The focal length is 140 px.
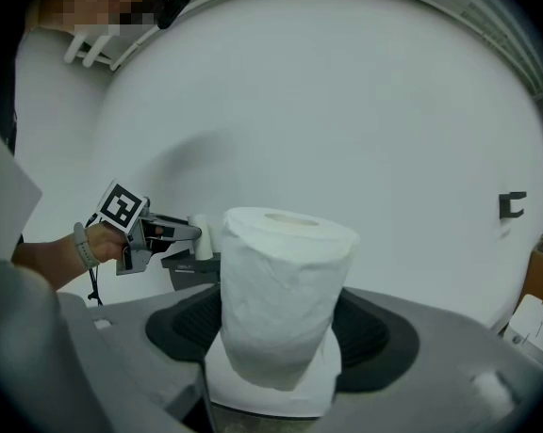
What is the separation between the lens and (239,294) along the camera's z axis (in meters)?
0.063

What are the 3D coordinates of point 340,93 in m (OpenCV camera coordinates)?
(0.170, -0.303, 0.264)

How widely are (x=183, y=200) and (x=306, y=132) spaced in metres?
0.361

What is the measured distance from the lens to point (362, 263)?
0.277 m

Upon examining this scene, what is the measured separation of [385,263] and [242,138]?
445 mm

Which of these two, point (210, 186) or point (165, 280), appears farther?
point (165, 280)

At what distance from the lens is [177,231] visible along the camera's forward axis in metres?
0.244

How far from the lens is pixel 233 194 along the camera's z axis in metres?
0.327

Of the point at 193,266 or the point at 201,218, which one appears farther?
the point at 201,218

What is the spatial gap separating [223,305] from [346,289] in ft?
0.234

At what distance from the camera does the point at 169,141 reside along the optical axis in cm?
36.2

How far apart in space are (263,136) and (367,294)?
1.119ft

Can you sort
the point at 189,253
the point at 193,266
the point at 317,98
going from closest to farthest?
the point at 193,266 < the point at 317,98 < the point at 189,253

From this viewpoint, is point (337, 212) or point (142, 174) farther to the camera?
point (142, 174)

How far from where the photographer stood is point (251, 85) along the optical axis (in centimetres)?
30.4

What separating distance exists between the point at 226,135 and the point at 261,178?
0.152 metres

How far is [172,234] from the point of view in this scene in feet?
0.784

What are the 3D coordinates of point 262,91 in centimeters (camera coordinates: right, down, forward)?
(-2.4, -32.5, 30.0)

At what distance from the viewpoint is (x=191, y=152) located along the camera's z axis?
1.134ft

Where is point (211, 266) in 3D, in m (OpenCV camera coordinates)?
(-0.108, 0.091, 0.237)

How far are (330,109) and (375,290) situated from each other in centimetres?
44.1

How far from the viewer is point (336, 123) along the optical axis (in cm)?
27.3

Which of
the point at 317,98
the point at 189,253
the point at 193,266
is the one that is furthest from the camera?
the point at 189,253
